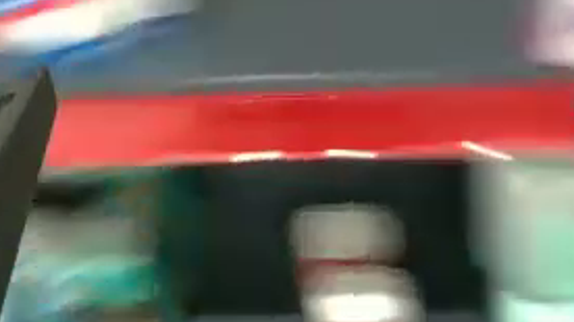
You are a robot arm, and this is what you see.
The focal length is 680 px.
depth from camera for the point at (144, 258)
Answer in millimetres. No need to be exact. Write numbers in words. Six hundred thirty-eight millimetres
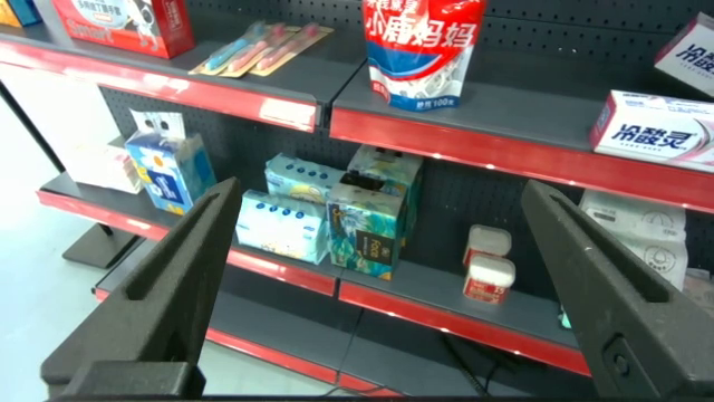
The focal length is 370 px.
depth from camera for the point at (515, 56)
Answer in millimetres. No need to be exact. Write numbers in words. Six hundred nineteen millimetres
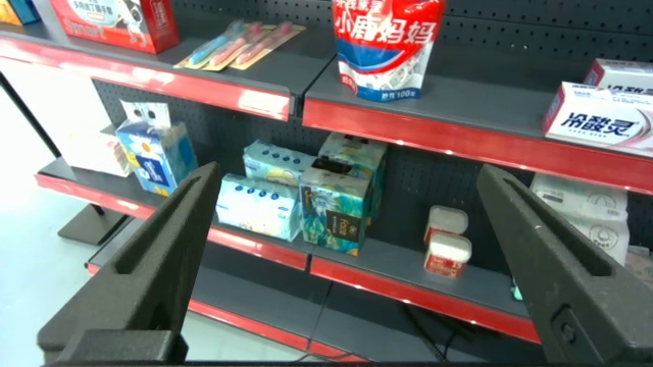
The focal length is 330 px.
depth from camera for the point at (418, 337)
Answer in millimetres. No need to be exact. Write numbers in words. One thousand ninety millimetres
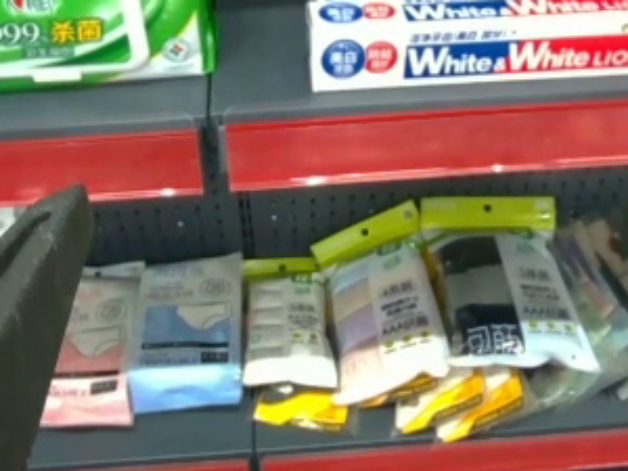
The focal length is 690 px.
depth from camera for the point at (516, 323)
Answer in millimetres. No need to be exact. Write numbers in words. Six hundred fifty-three millimetres
